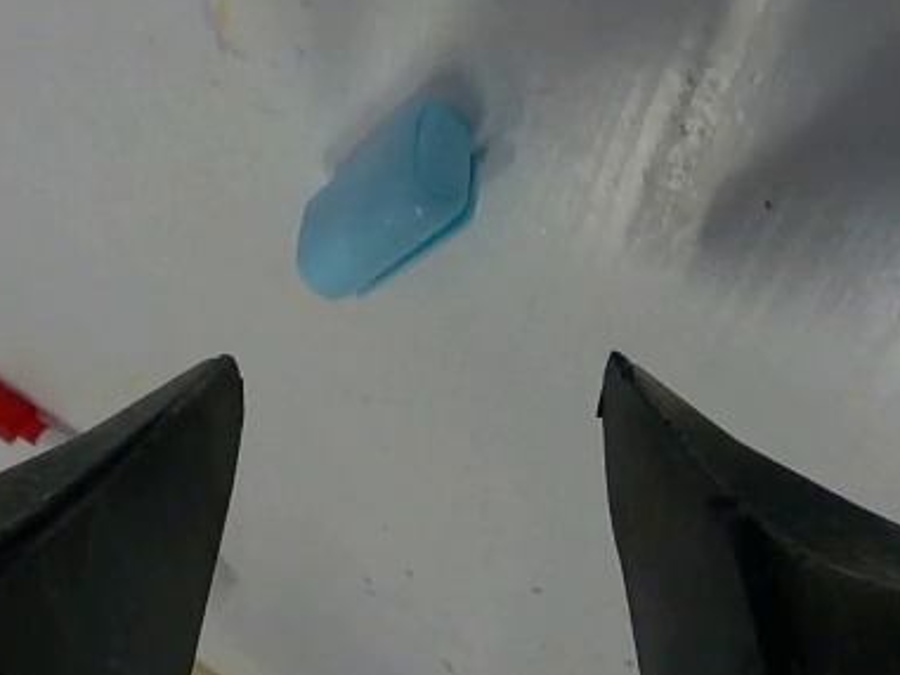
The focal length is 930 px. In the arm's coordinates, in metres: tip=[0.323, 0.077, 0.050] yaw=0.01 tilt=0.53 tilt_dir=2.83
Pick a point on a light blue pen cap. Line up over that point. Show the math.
Light blue pen cap: pixel (402, 192)
Spot straight below the gripper: (527, 248)
Offset right in the image ≈ -0.014 m
Offset up in the image ≈ 0.021 m
Image right, in the arm's axes = (cos(yaw), sin(yaw)) = (cos(0.01), sin(0.01)) = (1.000, 0.010)
Image up, in the arm's axes = (-sin(yaw), cos(yaw)) = (-0.010, 1.000)
Move = offset right × image right + offset up × image up = -0.014 × (1.000, 0.010) + 0.021 × (-0.010, 1.000) = (-0.014, 0.021) m
New position = tip + move = (0.323, 0.077) + (-0.014, 0.021) = (0.309, 0.098) m
Distance to move = √((-0.014)² + 0.021²) = 0.025 m
Lined up before moving (within 0.02 m)? 0.025 ≥ 0.02, so no
